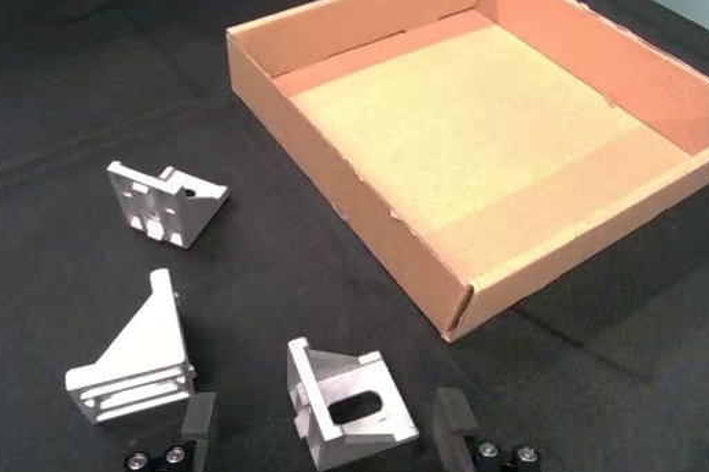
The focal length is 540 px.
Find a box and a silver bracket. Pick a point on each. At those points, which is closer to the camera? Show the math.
Box: at (493, 132), depth ~ 30.7 cm
Silver bracket: at (379, 434), depth ~ 19.1 cm
Comparison: 19.1 < 30.7
Closer: silver bracket
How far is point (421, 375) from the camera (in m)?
0.22
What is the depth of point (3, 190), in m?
0.28
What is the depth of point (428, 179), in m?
0.28
